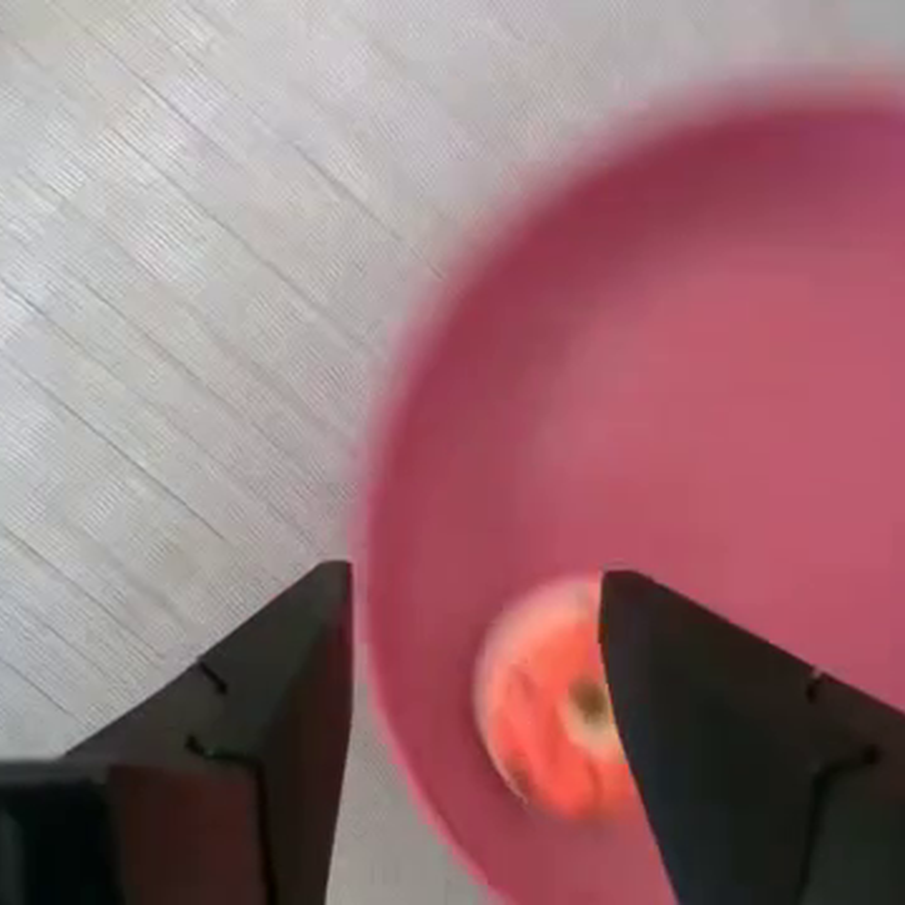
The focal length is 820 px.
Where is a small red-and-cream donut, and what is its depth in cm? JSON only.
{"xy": [551, 730], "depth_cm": 17.5}
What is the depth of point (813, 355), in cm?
18.8
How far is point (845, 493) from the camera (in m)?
0.190
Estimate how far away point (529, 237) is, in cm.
16.4
